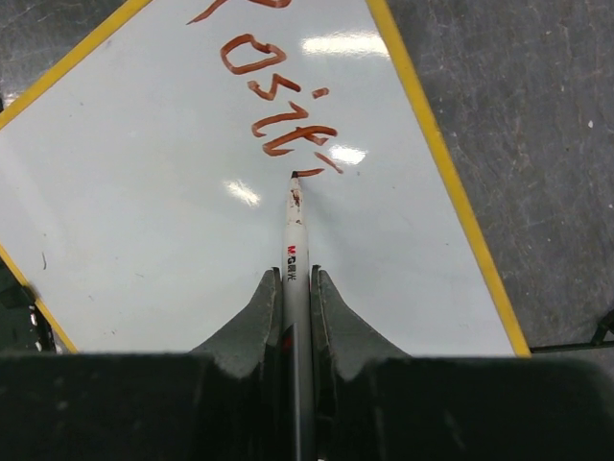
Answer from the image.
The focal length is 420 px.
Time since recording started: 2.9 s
(1) From the camera's point of view, is the point at (x=212, y=92) more than 100 mm away?
Solution: yes
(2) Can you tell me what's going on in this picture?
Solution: A black gripper holds a white marker with its tip at a yellow-edged whiteboard that has reddish-orange strokes on it.
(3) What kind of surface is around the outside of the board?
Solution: It is a dark grey, speckled surface.
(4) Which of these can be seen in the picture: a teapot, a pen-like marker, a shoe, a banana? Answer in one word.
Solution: Marker
(5) Straight-line distance, the white marker located at (x=295, y=226) to the whiteboard located at (x=139, y=241)?
Solution: 114 mm
(6) Let me know the depth of the whiteboard located at (x=139, y=241).
Solution: 230 mm
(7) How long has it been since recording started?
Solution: 2.9 seconds
(8) Is the point at (x=435, y=38) further away from the camera than the white marker located at (x=295, y=226)?
Solution: yes
